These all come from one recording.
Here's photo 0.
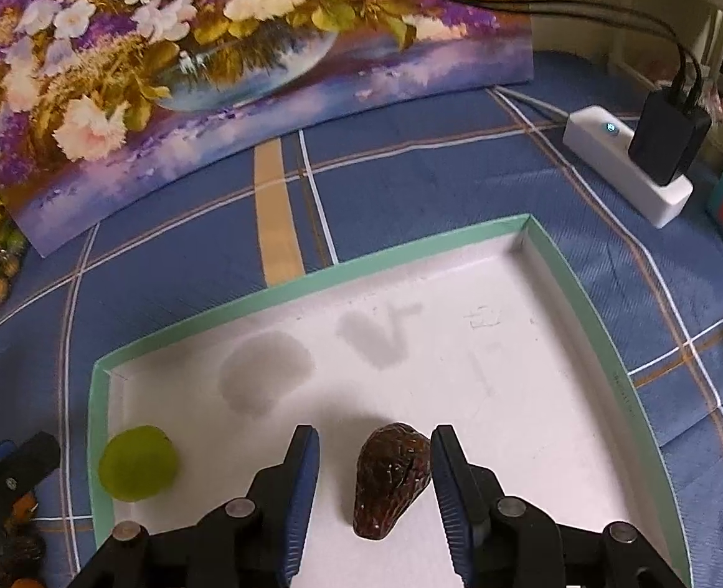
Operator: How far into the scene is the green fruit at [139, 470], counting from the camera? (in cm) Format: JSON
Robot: {"result_cm": 16.2}
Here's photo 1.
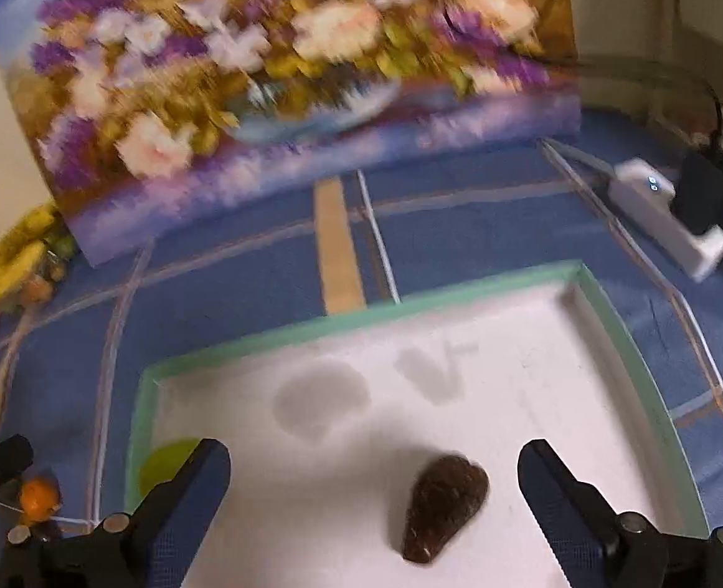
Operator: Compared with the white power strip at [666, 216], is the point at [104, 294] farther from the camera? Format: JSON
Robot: {"result": true}
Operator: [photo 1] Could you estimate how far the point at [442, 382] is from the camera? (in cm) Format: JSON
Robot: {"result_cm": 20.8}
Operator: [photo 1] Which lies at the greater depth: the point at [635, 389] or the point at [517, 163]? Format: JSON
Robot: {"result": "point at [517, 163]"}
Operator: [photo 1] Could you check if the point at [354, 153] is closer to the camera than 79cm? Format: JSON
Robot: {"result": true}
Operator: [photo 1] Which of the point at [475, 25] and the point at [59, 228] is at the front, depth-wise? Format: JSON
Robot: {"result": "point at [475, 25]"}
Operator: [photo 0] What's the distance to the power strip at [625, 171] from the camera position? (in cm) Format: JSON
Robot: {"result_cm": 23.0}
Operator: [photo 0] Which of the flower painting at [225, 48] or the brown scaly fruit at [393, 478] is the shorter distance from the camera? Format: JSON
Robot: {"result": "brown scaly fruit"}
